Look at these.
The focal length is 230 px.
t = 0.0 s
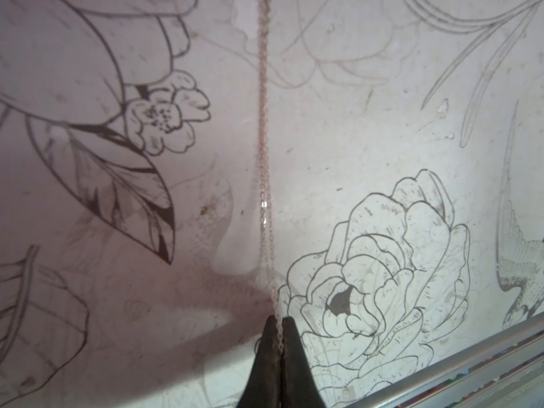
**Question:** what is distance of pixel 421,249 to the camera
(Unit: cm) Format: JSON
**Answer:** {"result_cm": 11.8}

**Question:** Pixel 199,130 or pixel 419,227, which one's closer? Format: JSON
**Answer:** {"result": "pixel 199,130"}

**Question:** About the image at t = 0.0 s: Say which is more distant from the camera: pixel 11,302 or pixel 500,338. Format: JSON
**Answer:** {"result": "pixel 500,338"}

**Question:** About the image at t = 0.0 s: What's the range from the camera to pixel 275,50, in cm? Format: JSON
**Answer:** {"result_cm": 7.2}

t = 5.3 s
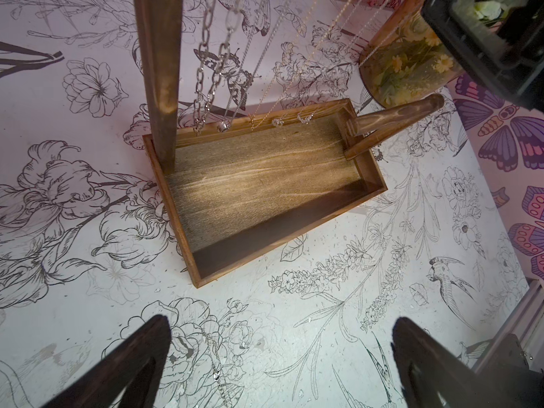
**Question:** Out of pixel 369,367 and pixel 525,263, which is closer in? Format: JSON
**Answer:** {"result": "pixel 369,367"}

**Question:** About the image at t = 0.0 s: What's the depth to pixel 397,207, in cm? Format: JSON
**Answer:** {"result_cm": 10.6}

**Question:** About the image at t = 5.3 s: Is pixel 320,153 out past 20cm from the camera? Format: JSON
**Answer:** {"result": true}

